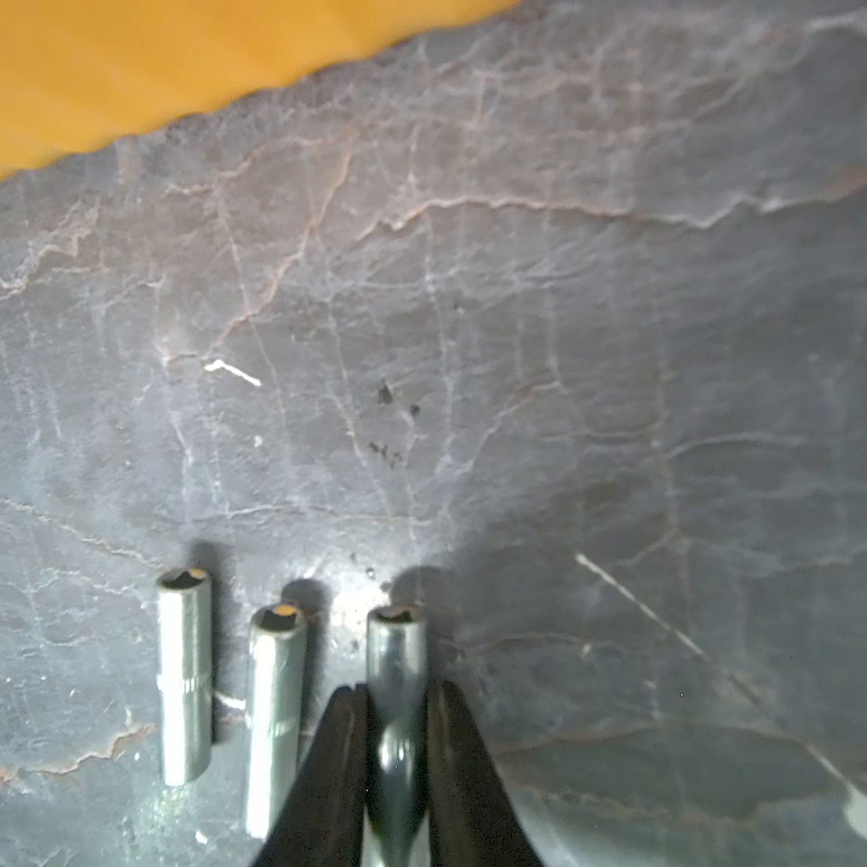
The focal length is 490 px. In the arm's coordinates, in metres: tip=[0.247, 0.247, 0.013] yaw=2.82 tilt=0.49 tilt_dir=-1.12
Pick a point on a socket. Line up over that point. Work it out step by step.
Socket: at (396, 648)
Going straight down, the gripper lands at: (397, 708)
Error right in the picture ≈ 0.002 m
Error up in the picture ≈ 0.014 m
Picture right, in the arm's axes = (cos(yaw), sin(yaw)) = (cos(2.82), sin(2.82)) = (-0.949, 0.316)
Picture up, in the arm's axes = (-sin(yaw), cos(yaw)) = (-0.316, -0.949)
Move = error right * picture right + error up * picture up = 0.002 * (-0.949, 0.316) + 0.014 * (-0.316, -0.949) = (-0.006, -0.013) m
Goal = tip + move = (0.247, 0.247) + (-0.006, -0.013) = (0.241, 0.234) m
Distance to move = sqrt((-0.006)^2 + (-0.013)^2) = 0.014 m
Already lined up (within 0.02 m)? 0.014 < 0.02, so yes
